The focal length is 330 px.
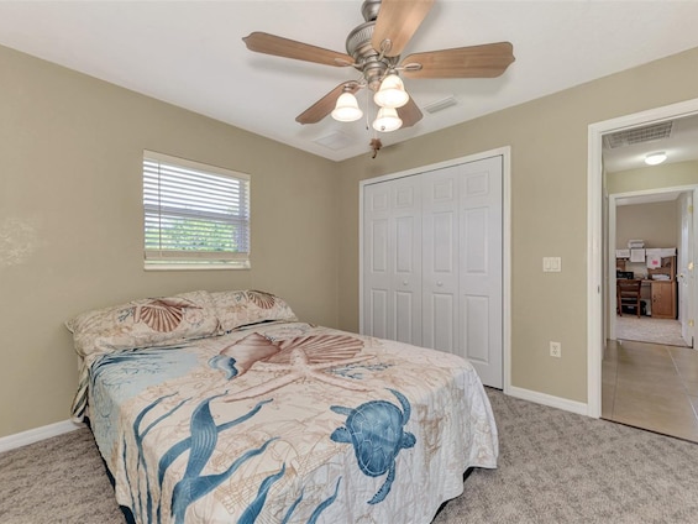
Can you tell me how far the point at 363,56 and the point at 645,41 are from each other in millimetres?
1830

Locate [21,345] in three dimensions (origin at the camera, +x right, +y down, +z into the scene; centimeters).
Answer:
(-208, 53, 206)

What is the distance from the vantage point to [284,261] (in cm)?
358

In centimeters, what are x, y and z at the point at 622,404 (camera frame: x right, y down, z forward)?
(217, 113, 264)

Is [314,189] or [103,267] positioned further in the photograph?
[314,189]

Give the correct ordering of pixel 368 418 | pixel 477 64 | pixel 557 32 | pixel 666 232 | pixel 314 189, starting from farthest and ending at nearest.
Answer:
pixel 666 232
pixel 314 189
pixel 557 32
pixel 477 64
pixel 368 418

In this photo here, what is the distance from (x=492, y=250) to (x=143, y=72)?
3.06 metres

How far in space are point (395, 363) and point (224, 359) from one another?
3.03ft

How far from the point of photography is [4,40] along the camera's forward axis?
1.98 metres

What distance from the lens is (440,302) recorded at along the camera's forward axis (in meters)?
3.32

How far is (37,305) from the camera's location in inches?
83.3

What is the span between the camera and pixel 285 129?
10.6 feet

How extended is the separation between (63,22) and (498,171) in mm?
3178

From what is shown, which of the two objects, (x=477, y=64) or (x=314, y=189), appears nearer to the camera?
(x=477, y=64)

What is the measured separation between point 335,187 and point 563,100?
249 cm

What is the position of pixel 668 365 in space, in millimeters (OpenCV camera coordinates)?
(3509, 1131, 3661)

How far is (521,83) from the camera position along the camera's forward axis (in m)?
2.47

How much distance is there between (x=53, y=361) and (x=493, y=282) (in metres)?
3.40

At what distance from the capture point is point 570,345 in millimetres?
2568

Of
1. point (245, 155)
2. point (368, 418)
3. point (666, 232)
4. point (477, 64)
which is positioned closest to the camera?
point (368, 418)

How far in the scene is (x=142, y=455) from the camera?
3.60 feet

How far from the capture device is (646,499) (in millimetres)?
1596

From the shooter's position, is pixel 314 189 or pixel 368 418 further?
pixel 314 189
